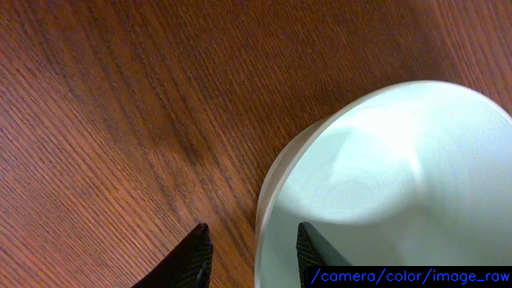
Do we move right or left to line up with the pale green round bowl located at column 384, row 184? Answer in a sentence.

I'd say right.

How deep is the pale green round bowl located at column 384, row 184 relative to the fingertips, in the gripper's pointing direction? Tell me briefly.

4.8 cm in the pointing direction.

